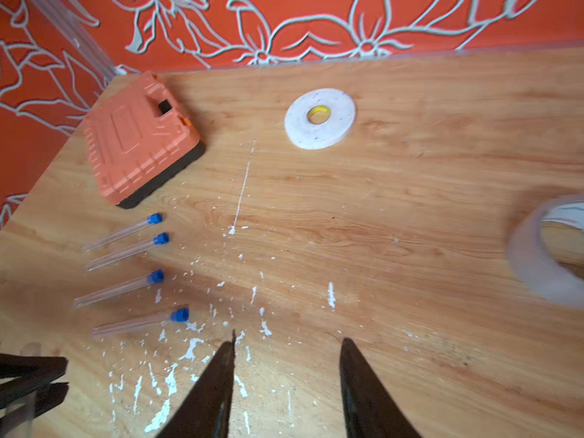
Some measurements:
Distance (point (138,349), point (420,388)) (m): 0.350
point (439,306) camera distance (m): 0.276
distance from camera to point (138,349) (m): 0.337
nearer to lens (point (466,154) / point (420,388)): point (420,388)
